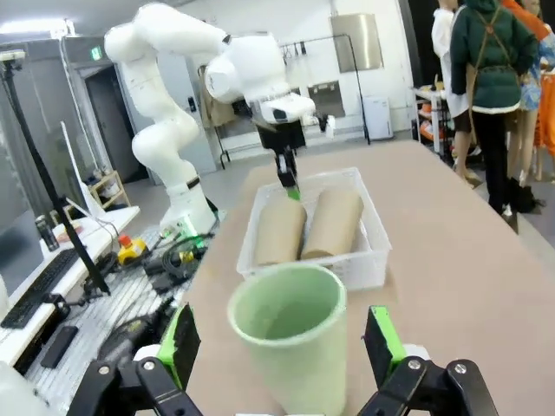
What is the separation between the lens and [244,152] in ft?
13.51

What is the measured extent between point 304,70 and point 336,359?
396.9 cm

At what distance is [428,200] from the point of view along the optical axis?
2.012ft

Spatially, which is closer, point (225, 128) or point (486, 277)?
point (486, 277)

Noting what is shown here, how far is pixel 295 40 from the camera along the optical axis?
348.7cm

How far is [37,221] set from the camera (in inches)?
38.82

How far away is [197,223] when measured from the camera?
3.201ft

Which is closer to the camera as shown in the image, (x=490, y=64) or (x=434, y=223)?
(x=434, y=223)

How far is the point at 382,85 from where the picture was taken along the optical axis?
363.9 centimetres

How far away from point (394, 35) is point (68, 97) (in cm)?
395.9

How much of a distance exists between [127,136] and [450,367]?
522.6cm

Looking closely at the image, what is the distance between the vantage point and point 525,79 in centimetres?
141.0

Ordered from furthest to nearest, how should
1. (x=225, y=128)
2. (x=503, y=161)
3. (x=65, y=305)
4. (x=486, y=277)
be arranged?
(x=225, y=128)
(x=503, y=161)
(x=65, y=305)
(x=486, y=277)

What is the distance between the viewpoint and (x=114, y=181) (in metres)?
3.18

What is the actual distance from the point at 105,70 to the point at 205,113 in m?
1.98

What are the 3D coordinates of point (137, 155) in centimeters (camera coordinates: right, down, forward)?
(-39.2, -17.6, 80.3)

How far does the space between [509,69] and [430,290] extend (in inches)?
67.87

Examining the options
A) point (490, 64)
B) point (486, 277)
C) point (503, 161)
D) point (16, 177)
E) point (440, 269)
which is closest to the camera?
point (486, 277)

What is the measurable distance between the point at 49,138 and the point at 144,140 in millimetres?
661

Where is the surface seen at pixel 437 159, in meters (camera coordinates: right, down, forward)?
(0.447, -0.169, 0.799)

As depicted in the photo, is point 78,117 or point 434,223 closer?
point 434,223

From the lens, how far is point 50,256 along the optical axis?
3.316 ft

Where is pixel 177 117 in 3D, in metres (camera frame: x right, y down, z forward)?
(-0.308, -0.308, 0.888)
